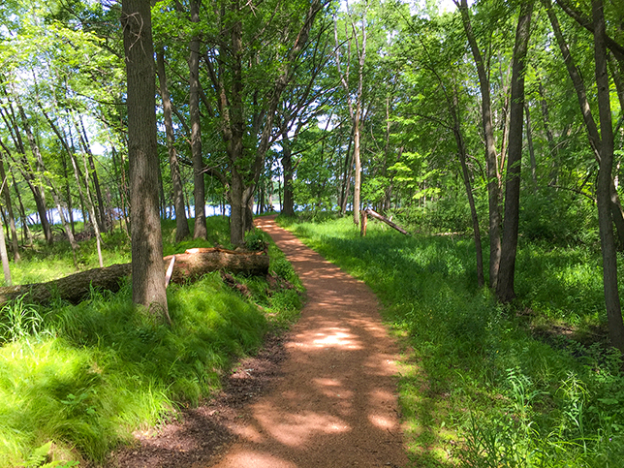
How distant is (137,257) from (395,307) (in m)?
5.18

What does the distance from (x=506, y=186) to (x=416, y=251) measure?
3.94m

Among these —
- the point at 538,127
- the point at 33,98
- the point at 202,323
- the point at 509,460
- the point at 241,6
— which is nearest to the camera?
the point at 509,460

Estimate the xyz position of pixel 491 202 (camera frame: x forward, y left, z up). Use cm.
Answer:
(797, -464, 80)

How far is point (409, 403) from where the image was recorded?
365 centimetres

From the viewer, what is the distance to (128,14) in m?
3.86

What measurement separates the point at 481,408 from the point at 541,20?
28.9 feet

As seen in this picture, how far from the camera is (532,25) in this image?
22.8ft

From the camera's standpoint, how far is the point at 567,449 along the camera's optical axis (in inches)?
102

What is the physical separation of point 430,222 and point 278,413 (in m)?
13.8

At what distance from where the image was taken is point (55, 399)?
2.68 meters

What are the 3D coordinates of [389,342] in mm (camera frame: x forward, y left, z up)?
(5457, -1360, -1916)

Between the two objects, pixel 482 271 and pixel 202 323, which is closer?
pixel 202 323

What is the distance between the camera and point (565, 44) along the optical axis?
18.9ft

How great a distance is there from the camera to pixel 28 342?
3205 mm

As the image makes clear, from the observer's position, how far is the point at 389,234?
603 inches

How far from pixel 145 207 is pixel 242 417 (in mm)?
2875

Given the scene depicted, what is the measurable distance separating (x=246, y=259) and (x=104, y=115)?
390 inches

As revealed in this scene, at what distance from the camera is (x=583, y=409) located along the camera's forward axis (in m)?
3.14

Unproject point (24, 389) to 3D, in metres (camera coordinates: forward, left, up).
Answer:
(2.67, 2.48, -1.34)

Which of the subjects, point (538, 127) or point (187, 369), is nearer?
point (187, 369)

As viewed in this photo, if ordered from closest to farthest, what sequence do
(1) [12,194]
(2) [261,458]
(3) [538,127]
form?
(2) [261,458], (3) [538,127], (1) [12,194]

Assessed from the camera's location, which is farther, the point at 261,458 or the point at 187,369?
the point at 187,369
